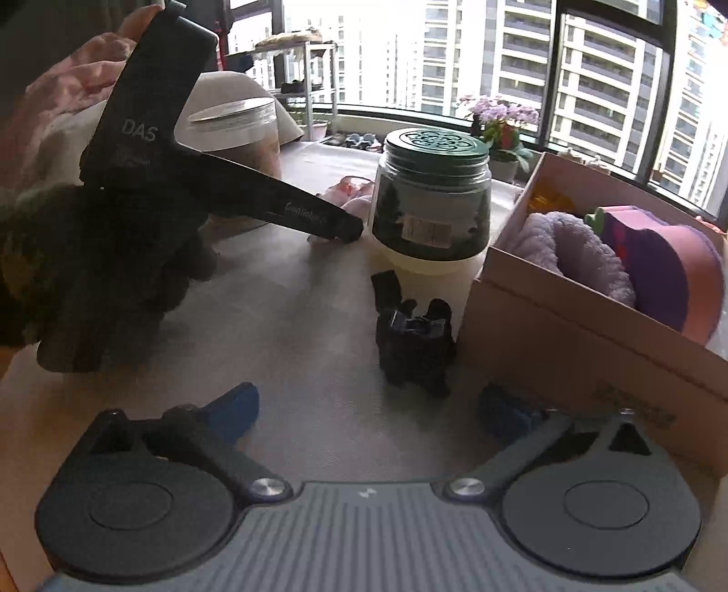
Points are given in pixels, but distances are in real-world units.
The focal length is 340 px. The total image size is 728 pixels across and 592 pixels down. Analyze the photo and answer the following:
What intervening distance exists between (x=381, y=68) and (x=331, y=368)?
2597 mm

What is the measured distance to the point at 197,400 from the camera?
0.161 meters

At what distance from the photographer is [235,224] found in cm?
28.2

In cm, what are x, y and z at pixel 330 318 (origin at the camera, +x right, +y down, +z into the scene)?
(-2.3, 0.4, 20.6)

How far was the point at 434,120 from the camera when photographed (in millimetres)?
2027

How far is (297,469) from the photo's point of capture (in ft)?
0.448

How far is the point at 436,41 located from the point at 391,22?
1.192 ft

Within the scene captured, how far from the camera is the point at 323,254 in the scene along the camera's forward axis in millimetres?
258

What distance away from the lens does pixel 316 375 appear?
0.175 metres

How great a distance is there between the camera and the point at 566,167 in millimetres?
269

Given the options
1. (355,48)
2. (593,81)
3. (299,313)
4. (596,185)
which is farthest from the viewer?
(355,48)

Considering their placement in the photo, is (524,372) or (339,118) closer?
(524,372)

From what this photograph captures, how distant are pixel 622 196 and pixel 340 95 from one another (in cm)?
264.8

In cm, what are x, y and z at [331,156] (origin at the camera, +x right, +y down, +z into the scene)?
(-4.9, -20.3, 41.6)

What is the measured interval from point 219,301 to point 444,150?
177 mm

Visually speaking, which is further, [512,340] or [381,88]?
[381,88]

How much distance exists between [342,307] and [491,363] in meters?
0.096

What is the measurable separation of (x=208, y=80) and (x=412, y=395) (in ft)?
1.494

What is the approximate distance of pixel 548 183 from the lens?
28.6 cm

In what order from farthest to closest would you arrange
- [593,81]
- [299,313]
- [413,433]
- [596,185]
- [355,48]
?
[355,48] → [593,81] → [596,185] → [299,313] → [413,433]

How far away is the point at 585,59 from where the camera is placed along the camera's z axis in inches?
52.35

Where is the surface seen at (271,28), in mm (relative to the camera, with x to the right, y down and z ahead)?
(-798, -2348, 2020)

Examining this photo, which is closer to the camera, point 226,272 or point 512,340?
point 512,340
